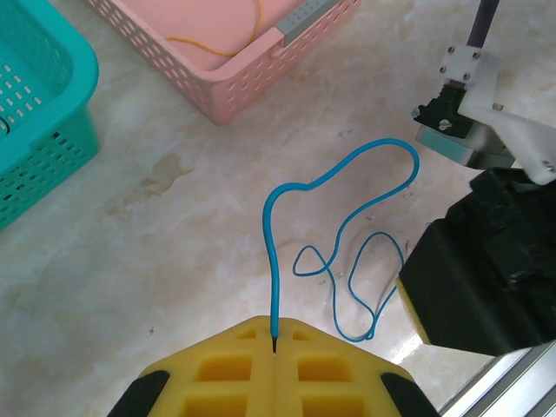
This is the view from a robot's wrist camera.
Input: What depth would a depth sensor at the camera report for pixel (368, 388), in centimeters? Format: JSON
Output: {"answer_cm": 6.0}
Input: Is the distance from the camera to pixel (162, 234) smaller than the distance from the camera to pixel (354, 353)? Format: JSON
Output: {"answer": false}
Input: What's the spatial distance between pixel (162, 234) and pixel (490, 47), in centimeters? Format: JSON
Output: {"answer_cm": 36.2}
Input: is pixel (17, 294) nearer to camera compared to pixel (490, 47)
Format: JSON
Output: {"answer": true}
Input: How far off is pixel (180, 182) from whoever took this picture, in centimeters? Format: JSON
Output: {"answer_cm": 28.7}
